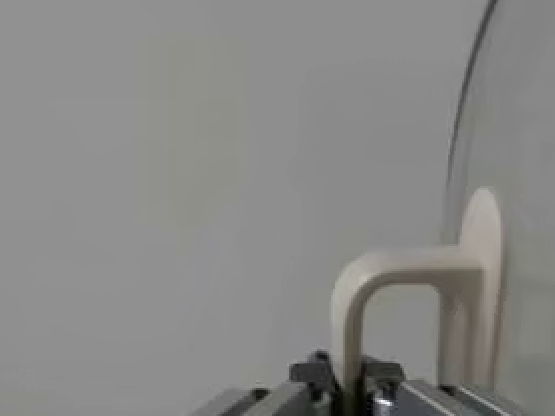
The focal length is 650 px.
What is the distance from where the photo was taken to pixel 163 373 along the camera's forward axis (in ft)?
2.027

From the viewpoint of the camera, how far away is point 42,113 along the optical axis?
1.917ft

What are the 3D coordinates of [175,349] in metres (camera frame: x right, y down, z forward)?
(-0.094, 0.132, 0.612)

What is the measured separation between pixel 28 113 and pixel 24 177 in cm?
5.7

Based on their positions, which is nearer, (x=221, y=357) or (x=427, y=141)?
(x=427, y=141)

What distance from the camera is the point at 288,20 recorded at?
21.49 inches

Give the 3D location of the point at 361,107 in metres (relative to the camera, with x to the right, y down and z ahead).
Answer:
(0.072, -0.085, 0.551)

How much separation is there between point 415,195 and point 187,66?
0.224m

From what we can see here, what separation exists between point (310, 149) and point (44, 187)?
0.242m

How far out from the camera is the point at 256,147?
568mm

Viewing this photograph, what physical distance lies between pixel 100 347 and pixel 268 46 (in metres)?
0.317

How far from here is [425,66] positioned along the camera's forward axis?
0.538 m

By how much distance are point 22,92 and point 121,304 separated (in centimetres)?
20.8

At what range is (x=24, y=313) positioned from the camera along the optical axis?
0.621 m

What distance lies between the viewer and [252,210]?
0.578 m

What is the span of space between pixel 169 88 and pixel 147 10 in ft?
0.218

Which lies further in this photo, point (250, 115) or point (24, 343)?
point (24, 343)

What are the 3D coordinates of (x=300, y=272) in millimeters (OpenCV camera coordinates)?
(21, 58, 584)

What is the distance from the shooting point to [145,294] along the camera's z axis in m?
0.604

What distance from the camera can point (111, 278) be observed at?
0.604 metres
